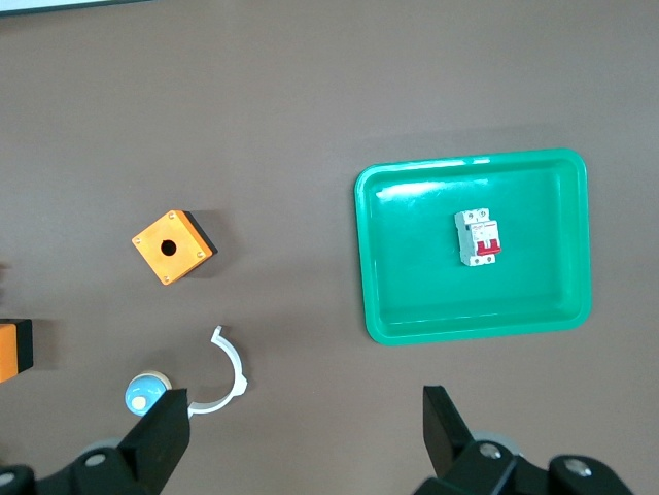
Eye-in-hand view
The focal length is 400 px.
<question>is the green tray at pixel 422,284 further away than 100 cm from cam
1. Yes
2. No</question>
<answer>2</answer>
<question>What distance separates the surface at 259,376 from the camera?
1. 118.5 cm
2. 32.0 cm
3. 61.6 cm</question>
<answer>3</answer>
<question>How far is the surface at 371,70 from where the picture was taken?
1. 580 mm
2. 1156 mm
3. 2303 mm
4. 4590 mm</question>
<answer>1</answer>
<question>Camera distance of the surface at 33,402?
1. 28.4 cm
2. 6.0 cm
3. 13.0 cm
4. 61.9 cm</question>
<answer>4</answer>
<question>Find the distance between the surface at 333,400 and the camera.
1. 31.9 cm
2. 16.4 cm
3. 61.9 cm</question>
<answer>3</answer>
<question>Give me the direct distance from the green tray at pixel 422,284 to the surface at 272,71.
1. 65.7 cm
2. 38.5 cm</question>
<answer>2</answer>
